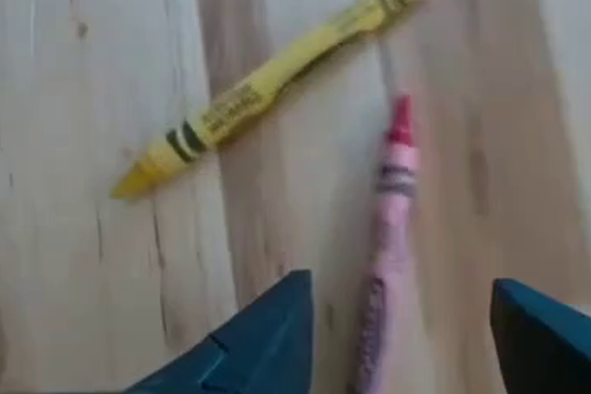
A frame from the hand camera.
Operator: Could you check if the yellow crayon located at (268, 82) is to the left or right of the red crayon located at (379, 304) in this image?
Robot: left
Operator: In the photo, compared with the red crayon located at (379, 304), is the yellow crayon located at (268, 82) down or up?
Robot: up
